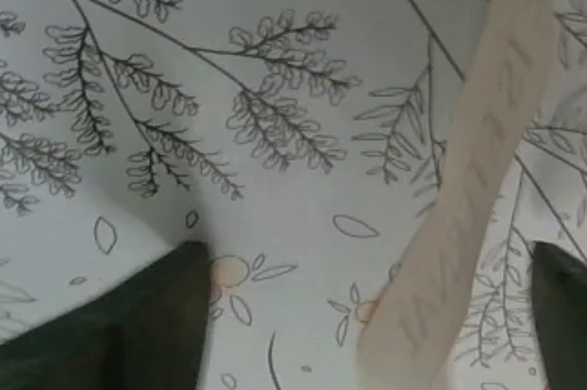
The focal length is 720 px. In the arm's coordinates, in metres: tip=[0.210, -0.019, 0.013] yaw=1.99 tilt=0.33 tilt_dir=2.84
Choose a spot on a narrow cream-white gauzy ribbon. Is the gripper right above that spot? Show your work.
Narrow cream-white gauzy ribbon: pixel (407, 343)
Going straight down, the gripper lands at: (360, 232)
Error right in the picture: about 0.012 m
Error up in the picture: about -0.042 m
Picture right, in the arm's axes = (cos(yaw), sin(yaw)) = (cos(1.99), sin(1.99)) = (-0.407, 0.913)
Picture up, in the arm's axes = (-sin(yaw), cos(yaw)) = (-0.913, -0.407)
Move = error right * picture right + error up * picture up = 0.012 * (-0.407, 0.913) + (-0.042) * (-0.913, -0.407) = (0.033, 0.028) m
New position = tip + move = (0.210, -0.019) + (0.033, 0.028) = (0.243, 0.009) m
Distance to move = sqrt(0.033^2 + 0.028^2) = 0.043 m
Lined up (within 0.02 m)? 0.043 >= 0.02, so no
